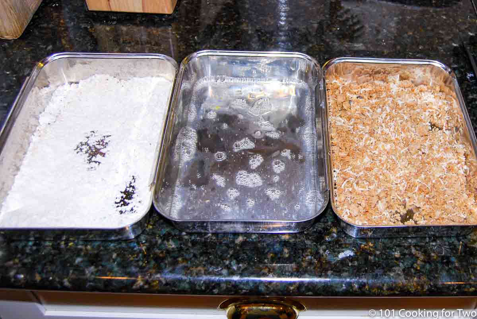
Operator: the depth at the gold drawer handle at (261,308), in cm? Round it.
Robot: Estimated at 71 cm.
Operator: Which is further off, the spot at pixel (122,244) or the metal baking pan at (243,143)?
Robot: the metal baking pan at (243,143)
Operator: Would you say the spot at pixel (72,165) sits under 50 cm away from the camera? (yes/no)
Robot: no
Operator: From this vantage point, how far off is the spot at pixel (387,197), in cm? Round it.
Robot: Looks like 72 cm.
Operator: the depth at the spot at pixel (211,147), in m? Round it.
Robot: I'd say 0.79 m.
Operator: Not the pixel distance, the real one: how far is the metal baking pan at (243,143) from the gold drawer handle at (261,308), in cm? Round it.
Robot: 20 cm
